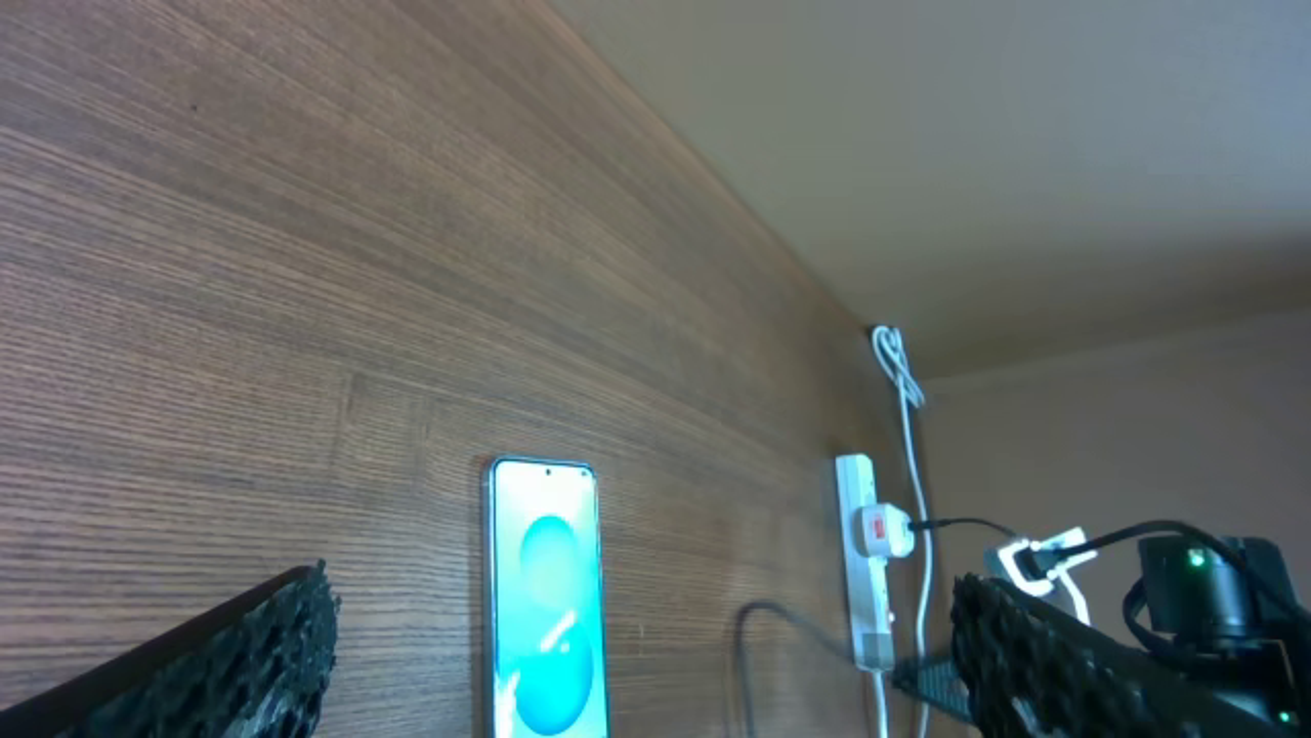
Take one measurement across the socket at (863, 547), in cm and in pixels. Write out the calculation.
Actual size ≈ 20.6 cm
Endpoints: (854, 454), (876, 672)
Apparent size = √((876 − 854)² + (672 − 454)²) = 219 px
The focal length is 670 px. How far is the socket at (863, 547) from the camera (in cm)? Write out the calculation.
Depth = focal length × actual size / apparent size = 670 × 20.6 / 219 = 63.0 cm
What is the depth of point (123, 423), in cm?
19.0
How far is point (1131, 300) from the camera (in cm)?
82.7
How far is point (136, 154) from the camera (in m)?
0.209
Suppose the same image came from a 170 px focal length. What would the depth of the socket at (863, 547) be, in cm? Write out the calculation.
Depth = focal length × actual size / apparent size = 170 × 20.6 / 219 = 16.0 cm
